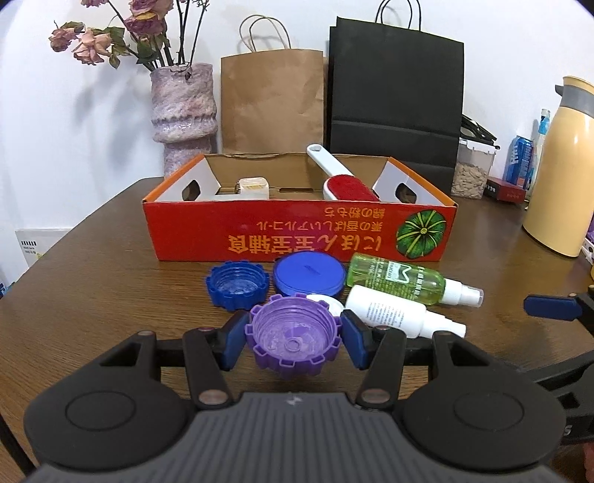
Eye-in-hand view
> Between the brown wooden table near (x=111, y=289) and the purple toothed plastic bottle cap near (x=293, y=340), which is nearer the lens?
The purple toothed plastic bottle cap.
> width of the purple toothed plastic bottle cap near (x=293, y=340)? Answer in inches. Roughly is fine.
2 in.
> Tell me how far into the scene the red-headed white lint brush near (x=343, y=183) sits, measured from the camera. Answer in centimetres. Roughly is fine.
35 cm.
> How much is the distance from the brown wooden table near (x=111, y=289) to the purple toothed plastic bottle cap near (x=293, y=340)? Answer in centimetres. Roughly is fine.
21 cm.
